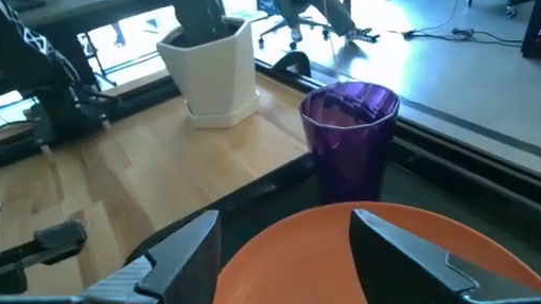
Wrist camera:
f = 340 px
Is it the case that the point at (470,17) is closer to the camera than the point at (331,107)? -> no
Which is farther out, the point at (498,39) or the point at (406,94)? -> the point at (498,39)
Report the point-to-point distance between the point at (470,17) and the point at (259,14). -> 197 centimeters
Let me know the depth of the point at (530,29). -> 240 centimeters
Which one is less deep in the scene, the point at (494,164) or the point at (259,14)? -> the point at (494,164)
